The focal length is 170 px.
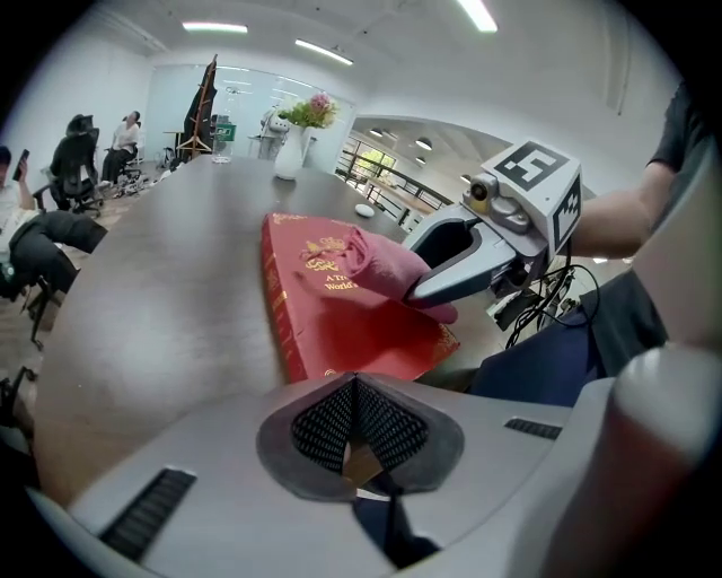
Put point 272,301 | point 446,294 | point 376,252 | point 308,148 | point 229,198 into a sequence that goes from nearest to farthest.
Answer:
point 376,252
point 446,294
point 272,301
point 229,198
point 308,148

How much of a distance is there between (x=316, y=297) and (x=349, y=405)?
97 millimetres

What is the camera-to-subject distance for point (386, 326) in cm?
16.4

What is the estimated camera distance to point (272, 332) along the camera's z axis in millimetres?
155

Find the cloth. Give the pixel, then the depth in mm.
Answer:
(378,261), 110 mm

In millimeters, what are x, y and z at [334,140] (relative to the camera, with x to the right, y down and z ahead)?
(-543, -3750, 3491)

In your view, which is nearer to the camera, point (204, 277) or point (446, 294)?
point (446, 294)

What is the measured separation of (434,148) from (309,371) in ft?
20.437

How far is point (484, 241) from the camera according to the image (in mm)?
124

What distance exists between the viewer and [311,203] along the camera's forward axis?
1.476 feet

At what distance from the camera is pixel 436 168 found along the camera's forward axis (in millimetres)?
4309

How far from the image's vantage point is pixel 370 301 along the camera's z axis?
0.596ft

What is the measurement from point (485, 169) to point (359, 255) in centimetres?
15.4

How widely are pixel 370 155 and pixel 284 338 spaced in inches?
238.61

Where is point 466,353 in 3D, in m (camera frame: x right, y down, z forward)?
(0.186, 0.111, 0.247)

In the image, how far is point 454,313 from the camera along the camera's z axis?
0.179 metres

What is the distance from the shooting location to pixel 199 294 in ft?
0.477

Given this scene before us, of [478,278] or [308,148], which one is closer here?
[478,278]

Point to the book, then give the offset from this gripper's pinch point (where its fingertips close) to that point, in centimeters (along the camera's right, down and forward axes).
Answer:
(337, 316), offset (-2.4, -2.8, 4.1)
